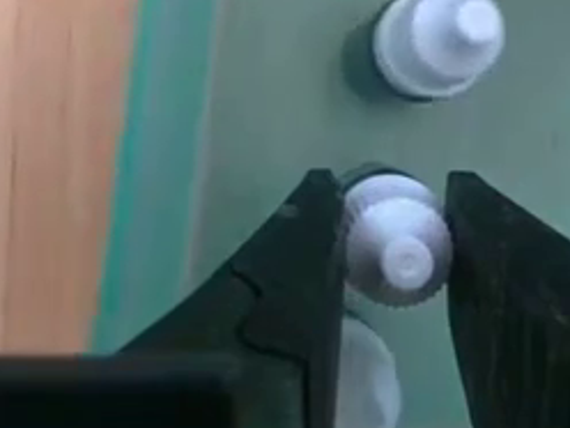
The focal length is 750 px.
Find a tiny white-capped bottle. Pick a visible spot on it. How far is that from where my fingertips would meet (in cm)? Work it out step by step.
Where the fingertips would meet: at (393, 233), depth ~ 10.9 cm
Tiny white-capped bottle: at (396, 231), depth ~ 9.9 cm
Forward = object depth - fingertip depth = 9.9 - 10.9 = -1.0 cm
Right of the fingertips ~ -0.1 cm
Down from the fingertips ~ -0.2 cm
Distance = sqrt(forward**2 + right**2 + down**2) = sqrt((-1.0)**2 + (-0.1)**2 + (-0.2)**2) = 1.0 cm
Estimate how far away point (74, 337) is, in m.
0.135
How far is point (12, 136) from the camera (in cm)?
13.6
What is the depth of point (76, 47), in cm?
13.9
